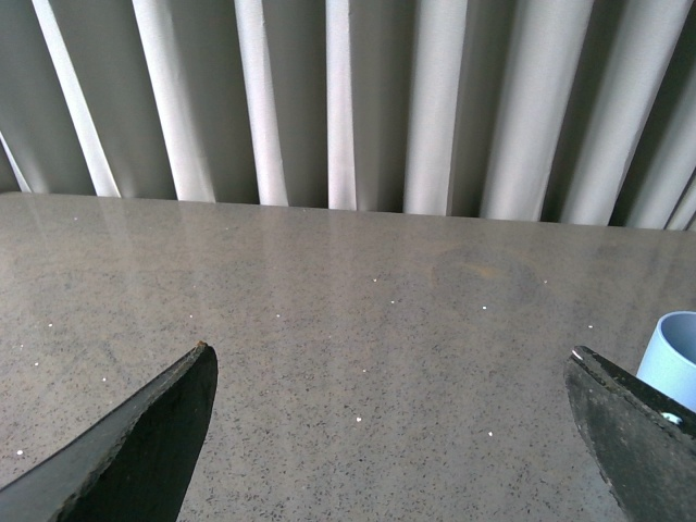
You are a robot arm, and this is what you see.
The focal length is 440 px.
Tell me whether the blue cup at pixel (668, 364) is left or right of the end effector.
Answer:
Right, I think.
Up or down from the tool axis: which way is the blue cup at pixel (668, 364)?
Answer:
It's down in the gripper's frame.
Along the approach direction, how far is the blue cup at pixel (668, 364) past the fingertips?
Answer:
Around 6.2 inches to go.
